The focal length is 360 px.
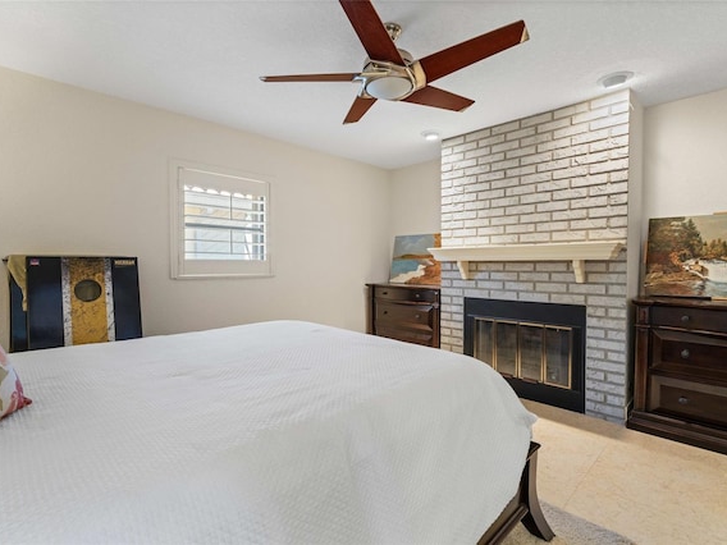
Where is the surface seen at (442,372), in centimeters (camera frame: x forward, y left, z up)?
(134, -28, -37)

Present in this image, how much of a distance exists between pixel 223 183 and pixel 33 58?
1.41 metres

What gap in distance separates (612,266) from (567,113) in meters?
1.24

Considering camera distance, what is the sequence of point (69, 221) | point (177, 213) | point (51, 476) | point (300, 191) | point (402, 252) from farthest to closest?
point (402, 252) > point (300, 191) > point (177, 213) > point (69, 221) > point (51, 476)

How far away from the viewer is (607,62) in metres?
2.27

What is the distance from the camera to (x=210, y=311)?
315 centimetres

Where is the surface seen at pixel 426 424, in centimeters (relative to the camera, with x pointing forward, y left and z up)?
(111, -19, -46)

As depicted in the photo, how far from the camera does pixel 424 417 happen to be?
111cm

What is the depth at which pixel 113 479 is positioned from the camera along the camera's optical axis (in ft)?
2.13

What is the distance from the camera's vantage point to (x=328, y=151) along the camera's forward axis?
4.00 m

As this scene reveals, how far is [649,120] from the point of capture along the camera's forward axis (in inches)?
118

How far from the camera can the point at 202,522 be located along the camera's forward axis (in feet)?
2.03

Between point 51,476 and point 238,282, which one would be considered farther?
point 238,282

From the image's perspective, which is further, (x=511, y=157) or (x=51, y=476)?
(x=511, y=157)

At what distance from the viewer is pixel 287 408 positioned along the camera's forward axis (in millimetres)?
982

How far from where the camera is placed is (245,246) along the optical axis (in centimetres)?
340

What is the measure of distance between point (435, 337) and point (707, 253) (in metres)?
2.19

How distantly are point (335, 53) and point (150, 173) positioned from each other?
5.68 ft

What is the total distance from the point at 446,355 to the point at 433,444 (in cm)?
52

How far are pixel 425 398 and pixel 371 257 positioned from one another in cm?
350

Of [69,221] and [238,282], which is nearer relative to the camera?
[69,221]

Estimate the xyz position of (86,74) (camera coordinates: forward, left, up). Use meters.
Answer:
(2.31, 1.82, 1.29)

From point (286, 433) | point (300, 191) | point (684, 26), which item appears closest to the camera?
point (286, 433)
